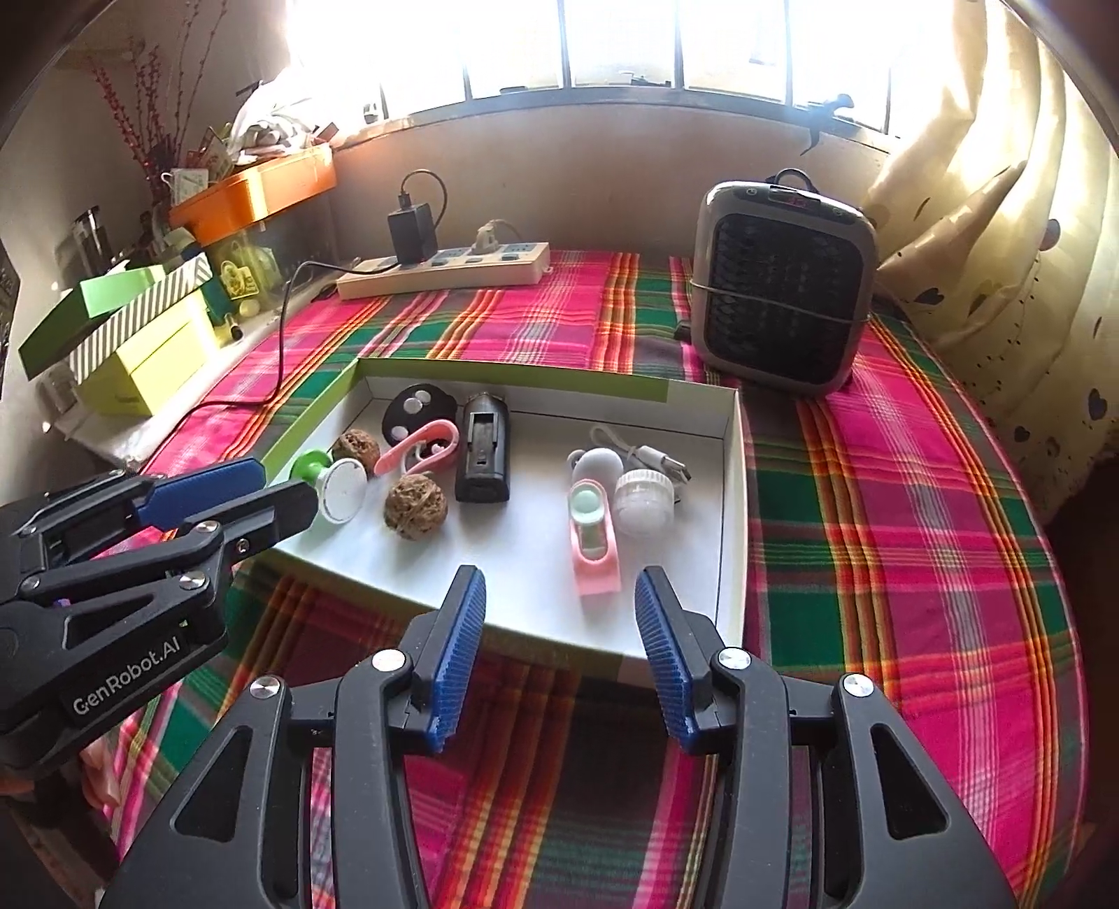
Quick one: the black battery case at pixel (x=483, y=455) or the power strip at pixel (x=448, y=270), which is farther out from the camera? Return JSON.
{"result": "power strip"}
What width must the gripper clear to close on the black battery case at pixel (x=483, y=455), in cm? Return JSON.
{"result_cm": 2.3}
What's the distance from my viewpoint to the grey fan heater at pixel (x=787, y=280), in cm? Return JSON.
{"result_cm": 20.9}
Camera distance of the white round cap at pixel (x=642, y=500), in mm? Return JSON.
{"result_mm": 177}
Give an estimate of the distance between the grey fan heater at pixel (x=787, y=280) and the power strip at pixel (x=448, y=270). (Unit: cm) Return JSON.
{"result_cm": 33.6}
